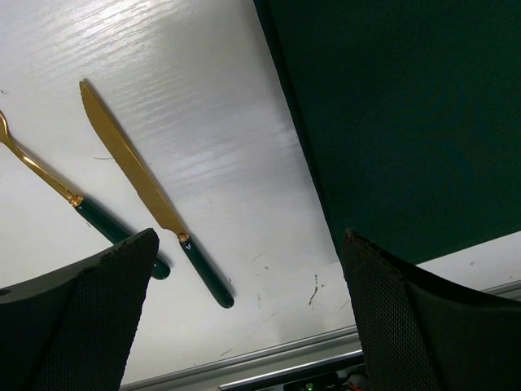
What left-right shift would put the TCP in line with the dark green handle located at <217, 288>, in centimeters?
left: 2.8
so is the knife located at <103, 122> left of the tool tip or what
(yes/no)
yes
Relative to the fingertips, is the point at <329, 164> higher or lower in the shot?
higher
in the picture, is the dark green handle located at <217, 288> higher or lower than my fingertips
lower
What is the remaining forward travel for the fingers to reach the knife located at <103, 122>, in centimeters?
6.1
